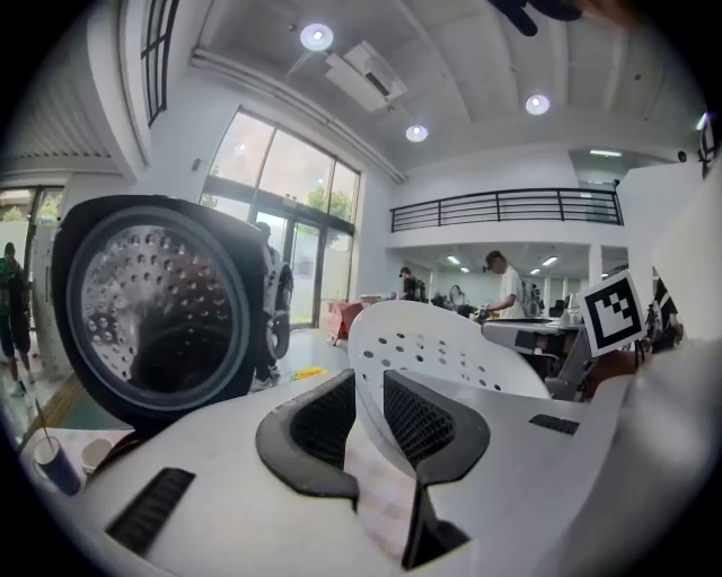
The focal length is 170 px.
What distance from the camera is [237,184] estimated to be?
226.3 cm

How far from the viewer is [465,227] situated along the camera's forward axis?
3.725m

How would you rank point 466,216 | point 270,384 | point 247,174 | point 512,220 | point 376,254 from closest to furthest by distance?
point 270,384
point 247,174
point 512,220
point 466,216
point 376,254

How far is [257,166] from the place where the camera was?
2.470m

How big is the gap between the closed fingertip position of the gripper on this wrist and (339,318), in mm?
2688

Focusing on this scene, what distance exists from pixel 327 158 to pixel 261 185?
1956mm

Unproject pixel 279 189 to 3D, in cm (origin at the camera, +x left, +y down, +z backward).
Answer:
(171.6, -191.6, -287.6)

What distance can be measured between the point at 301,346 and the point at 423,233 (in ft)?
13.109

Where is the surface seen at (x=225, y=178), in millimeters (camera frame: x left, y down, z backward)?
(2365, -1822, -2080)

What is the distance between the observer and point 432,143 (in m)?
3.952

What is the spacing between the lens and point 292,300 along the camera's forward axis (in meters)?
3.358

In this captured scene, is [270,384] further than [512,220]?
No

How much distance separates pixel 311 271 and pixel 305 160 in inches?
99.73

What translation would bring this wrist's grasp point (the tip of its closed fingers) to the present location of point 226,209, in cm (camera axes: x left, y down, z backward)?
(233.9, -135.7, -211.2)

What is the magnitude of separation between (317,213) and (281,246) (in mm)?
1134

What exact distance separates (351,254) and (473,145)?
14.802 ft

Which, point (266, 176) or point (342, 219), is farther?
point (342, 219)

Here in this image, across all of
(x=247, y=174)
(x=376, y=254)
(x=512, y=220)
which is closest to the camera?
(x=247, y=174)

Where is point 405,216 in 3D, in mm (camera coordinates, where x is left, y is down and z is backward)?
(-1156, -2114, -4843)

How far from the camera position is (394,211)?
5.105 m

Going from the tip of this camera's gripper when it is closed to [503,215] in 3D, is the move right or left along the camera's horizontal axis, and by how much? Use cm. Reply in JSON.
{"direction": "right", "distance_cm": 311.6}

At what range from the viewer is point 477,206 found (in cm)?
352.8

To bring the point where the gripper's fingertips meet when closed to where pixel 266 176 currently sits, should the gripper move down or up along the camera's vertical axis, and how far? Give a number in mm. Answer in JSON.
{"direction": "up", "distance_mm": 2167}

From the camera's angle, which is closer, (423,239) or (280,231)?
(280,231)

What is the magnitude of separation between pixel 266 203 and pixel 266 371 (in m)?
2.849

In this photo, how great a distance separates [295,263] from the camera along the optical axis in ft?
10.949

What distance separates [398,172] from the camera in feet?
15.079
